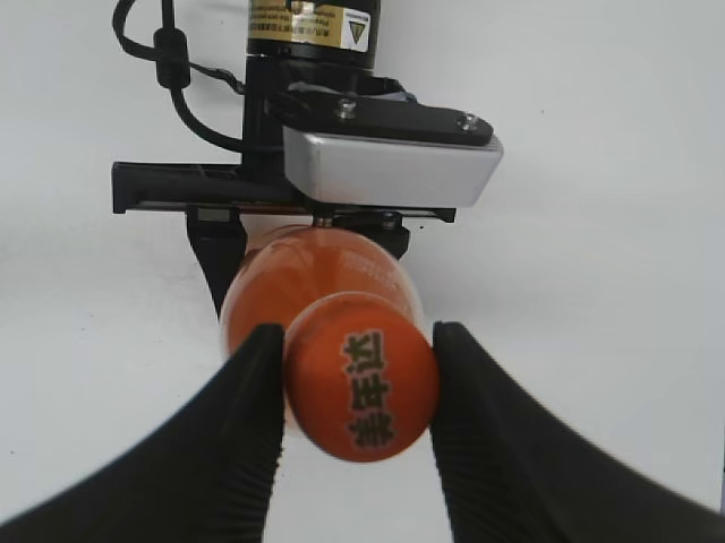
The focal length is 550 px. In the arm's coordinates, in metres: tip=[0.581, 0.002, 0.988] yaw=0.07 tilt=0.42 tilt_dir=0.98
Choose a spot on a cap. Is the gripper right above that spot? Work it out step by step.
Cap: at (360, 390)
Going straight down, the gripper lands at: (360, 370)
Offset right in the picture ≈ -0.006 m
Offset up in the picture ≈ 0.002 m
Picture right, in the arm's axes = (cos(yaw), sin(yaw)) = (cos(0.07), sin(0.07)) = (0.998, 0.070)
Picture up, in the arm's axes = (-sin(yaw), cos(yaw)) = (-0.070, 0.998)
Move = offset right * picture right + offset up * picture up = -0.006 * (0.998, 0.070) + 0.002 * (-0.070, 0.998) = (-0.006, 0.002) m
New position = tip + move = (0.581, 0.002) + (-0.006, 0.002) = (0.575, 0.004) m
Length of the move = sqrt((-0.006)^2 + 0.002^2) = 0.006 m
Lined up (within 0.02 m)? 0.006 < 0.02, so yes
